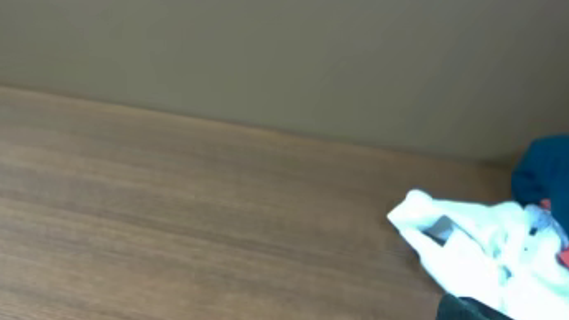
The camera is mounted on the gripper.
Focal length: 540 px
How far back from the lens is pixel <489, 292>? 41.8 centimetres.
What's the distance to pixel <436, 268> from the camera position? 43.7 centimetres.
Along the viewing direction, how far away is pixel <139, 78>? 60.7 centimetres.
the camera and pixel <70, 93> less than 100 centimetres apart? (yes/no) Yes.
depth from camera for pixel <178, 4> 55.9 centimetres.
